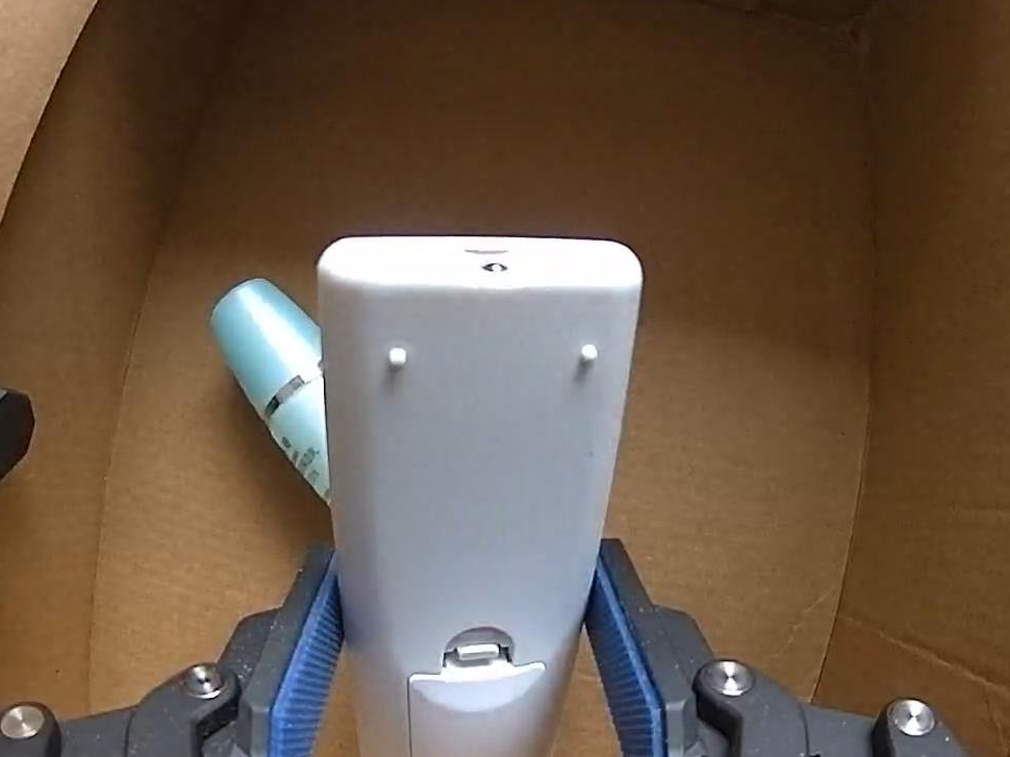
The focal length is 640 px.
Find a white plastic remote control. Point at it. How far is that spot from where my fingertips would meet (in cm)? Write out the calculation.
Where the fingertips would meet: pixel (472, 569), depth ≈ 12.9 cm
White plastic remote control: pixel (479, 504), depth ≈ 9.2 cm
Forward = object depth - fingertip depth = 9.2 - 12.9 = -3.7 cm
Right of the fingertips ≈ 0.1 cm
Down from the fingertips ≈ -2.0 cm
Straight-line distance = sqrt(forward^2 + right^2 + down^2) = sqrt((-3.7)^2 + 0.1^2 + (-2.0)^2) = 4.2 cm
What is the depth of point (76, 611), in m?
0.16
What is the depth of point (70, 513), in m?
0.15
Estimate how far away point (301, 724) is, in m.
0.08
